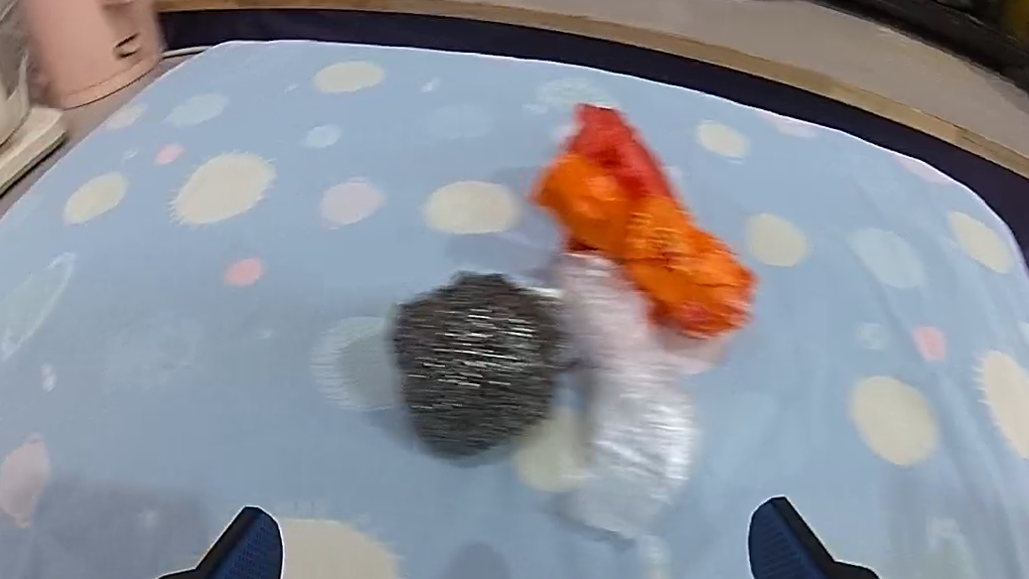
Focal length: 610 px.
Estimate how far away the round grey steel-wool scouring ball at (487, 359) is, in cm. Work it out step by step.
Actual size ≈ 5.7 cm
Edge pixels: (401, 386), (566, 335)
Size in pixels = sqrt((566 - 401)^2 + (386 - 335)^2) = 173 px
Depth = focal length * actual size / size in pixels = 610 * 5.7 / 173 = 20.1 cm
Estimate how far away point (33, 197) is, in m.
0.32
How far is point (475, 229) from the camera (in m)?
0.29
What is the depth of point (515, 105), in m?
0.37
